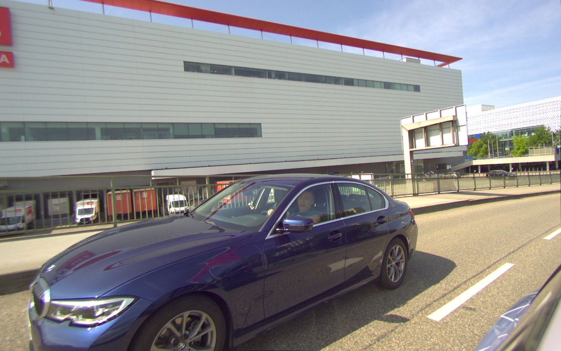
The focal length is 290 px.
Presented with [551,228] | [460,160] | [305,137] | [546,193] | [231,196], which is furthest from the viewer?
[460,160]

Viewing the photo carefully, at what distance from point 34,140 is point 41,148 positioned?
3.92 feet

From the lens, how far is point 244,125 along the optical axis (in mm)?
50776

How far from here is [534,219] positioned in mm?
9165

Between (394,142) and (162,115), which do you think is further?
(394,142)

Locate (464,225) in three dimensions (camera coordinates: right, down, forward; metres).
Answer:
(5.12, 1.42, 7.93)

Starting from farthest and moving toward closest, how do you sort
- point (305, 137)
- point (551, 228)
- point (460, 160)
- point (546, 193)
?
point (460, 160)
point (305, 137)
point (546, 193)
point (551, 228)

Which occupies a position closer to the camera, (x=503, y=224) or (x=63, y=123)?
(x=503, y=224)

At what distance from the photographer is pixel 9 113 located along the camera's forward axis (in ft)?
117

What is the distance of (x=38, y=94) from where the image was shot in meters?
37.1

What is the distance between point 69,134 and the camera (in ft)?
126

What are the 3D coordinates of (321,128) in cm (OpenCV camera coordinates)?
(877, -818, 5695)

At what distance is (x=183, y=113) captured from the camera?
45.2m

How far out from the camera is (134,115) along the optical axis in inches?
1656

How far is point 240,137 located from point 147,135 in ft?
47.7

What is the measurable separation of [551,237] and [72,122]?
154ft

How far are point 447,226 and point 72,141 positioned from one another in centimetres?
4454

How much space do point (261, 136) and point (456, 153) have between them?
48173 mm

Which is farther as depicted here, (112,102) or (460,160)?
(460,160)

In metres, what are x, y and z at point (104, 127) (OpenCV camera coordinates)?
(-23.91, -6.03, 40.30)

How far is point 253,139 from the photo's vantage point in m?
50.4

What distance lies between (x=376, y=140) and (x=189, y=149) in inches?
1581

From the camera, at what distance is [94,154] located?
130 ft
